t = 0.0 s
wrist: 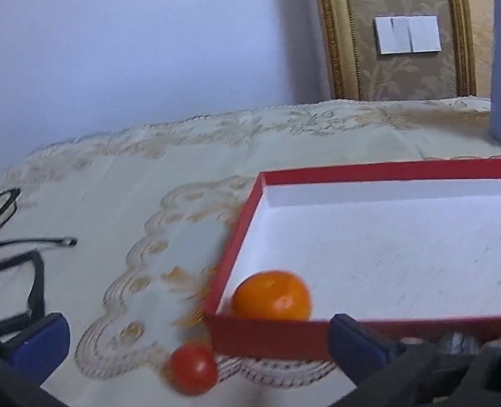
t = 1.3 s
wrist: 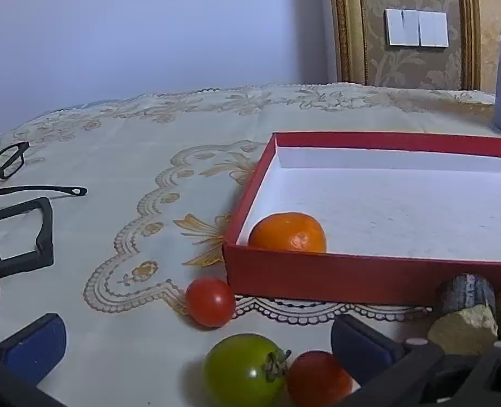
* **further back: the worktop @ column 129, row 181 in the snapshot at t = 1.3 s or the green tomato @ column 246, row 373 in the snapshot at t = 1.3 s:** worktop
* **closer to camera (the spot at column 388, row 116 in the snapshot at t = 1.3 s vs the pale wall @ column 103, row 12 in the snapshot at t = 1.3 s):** spot at column 388, row 116 in the snapshot at t = 1.3 s
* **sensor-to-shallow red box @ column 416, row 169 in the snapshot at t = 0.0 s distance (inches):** 13.4
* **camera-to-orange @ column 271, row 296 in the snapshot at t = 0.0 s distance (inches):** 8.4
